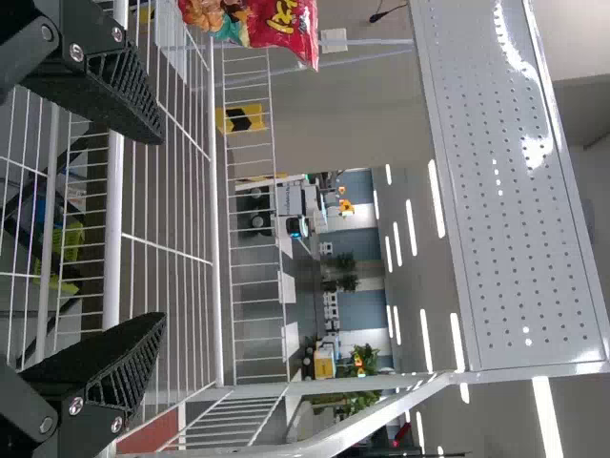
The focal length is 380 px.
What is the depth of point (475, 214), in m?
0.541
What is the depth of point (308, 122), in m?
1.799
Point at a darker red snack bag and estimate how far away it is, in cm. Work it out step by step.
Position in the image: (278, 23)
Edge pixels: (249, 35), (316, 35)
Span in the image = 316 - 249 = 67 px
Physical span ≈ 11.1 cm
Distance from the camera = focal length × physical span / span in the image = 380 × 11.1 / 67 = 63.0 cm
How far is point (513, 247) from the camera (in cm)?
52.7
